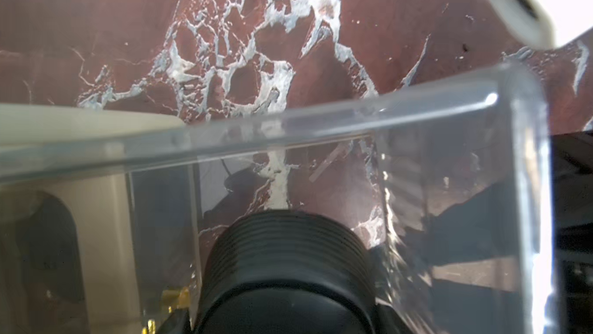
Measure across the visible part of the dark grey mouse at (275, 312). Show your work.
Actual size ≈ 4.8 cm
Edges: (197, 312), (376, 312)
Apparent size = 376 - 197 = 179 px
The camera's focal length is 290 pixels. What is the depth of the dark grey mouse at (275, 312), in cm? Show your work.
Depth = focal length × actual size / apparent size = 290 × 4.8 / 179 = 7.8 cm
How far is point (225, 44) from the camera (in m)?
0.19
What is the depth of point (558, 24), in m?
0.07
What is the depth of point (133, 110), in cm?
19.8
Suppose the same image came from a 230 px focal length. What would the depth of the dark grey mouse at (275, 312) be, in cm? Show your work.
Depth = focal length × actual size / apparent size = 230 × 4.8 / 179 = 6.2 cm
